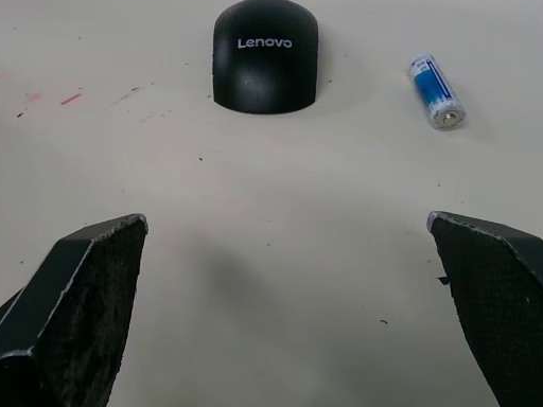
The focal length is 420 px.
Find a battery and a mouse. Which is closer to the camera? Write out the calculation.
Battery: at (444, 108), depth ≈ 17.9 cm
Mouse: at (265, 38), depth ≈ 20.1 cm
Depths: 17.9 < 20.1
Answer: battery
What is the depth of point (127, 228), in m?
0.092
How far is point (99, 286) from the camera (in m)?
0.072
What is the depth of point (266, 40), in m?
0.200
